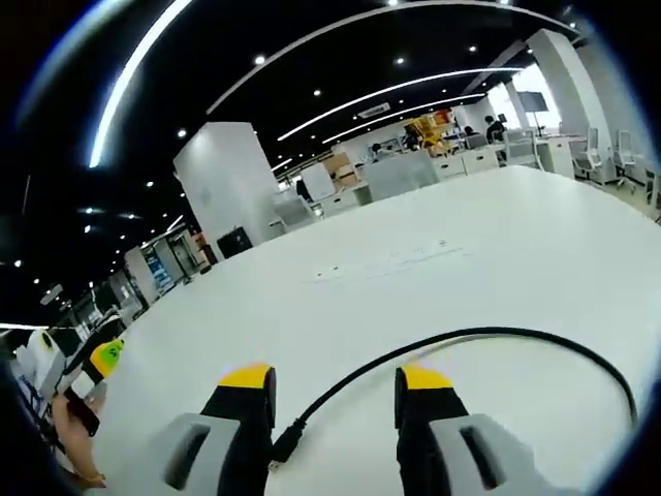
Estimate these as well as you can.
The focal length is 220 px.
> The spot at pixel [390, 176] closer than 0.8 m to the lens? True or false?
false
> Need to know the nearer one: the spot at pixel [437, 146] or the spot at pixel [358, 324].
the spot at pixel [358, 324]
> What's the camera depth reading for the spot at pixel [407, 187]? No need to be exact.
1.2 m
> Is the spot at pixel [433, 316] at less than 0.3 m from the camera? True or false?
true
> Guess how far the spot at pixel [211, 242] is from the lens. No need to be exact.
2.9 m
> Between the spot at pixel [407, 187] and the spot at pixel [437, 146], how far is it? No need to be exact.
1.4 m
